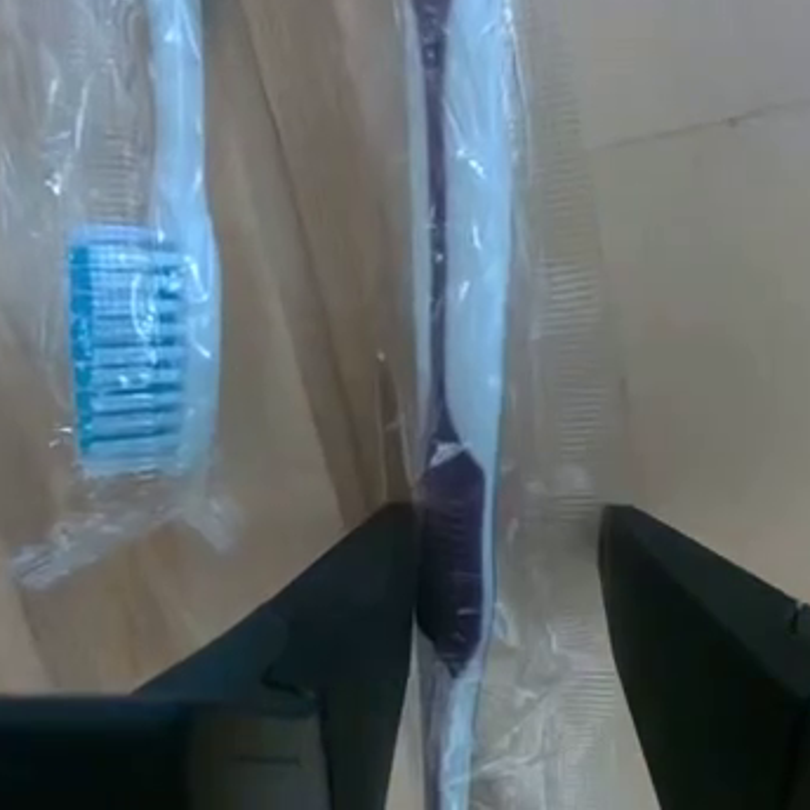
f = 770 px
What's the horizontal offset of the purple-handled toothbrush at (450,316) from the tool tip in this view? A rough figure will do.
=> Around 1 cm to the left.
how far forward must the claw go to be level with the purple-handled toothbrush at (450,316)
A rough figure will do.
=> Approx. 1 cm.
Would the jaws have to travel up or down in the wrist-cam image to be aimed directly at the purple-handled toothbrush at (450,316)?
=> It's up.
